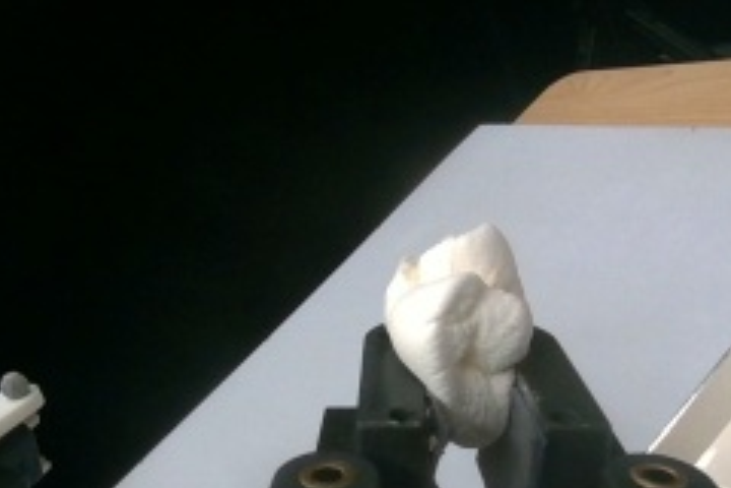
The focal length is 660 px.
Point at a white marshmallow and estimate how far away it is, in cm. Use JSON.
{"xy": [461, 327], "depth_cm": 9.1}
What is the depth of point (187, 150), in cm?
98.4
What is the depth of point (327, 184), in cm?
109.9
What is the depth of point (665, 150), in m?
0.390
